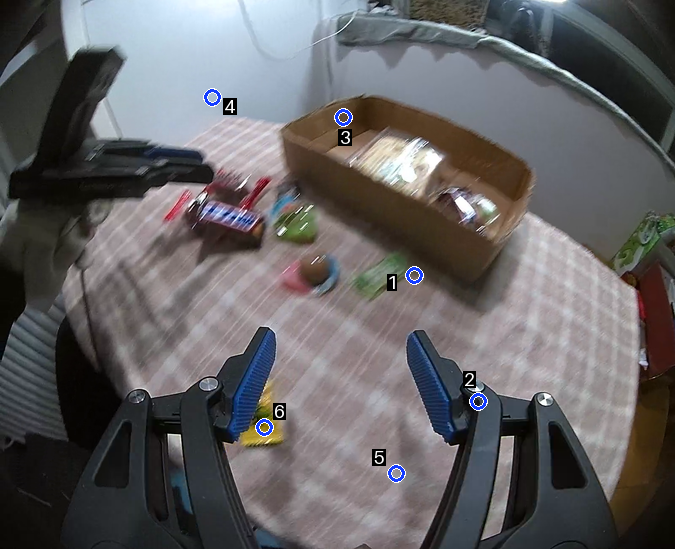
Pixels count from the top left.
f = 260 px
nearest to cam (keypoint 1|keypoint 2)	Keypoint 2.
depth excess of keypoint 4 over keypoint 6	276 mm.
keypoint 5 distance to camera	128 mm.
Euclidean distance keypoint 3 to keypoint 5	396 mm.
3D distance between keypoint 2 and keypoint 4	621 mm.
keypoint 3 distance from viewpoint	320 mm.
